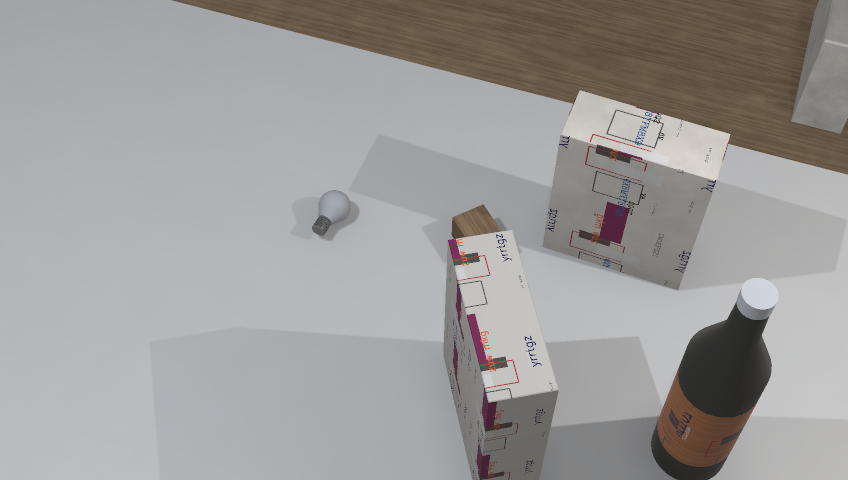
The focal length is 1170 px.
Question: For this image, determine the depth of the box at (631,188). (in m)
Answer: 1.19 meters.

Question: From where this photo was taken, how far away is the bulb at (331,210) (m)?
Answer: 1.32 meters.

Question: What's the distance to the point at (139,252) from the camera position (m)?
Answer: 1.33 meters.

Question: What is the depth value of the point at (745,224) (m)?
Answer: 1.35 meters.

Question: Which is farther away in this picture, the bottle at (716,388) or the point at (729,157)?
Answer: The point at (729,157).

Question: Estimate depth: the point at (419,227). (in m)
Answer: 1.35 meters.

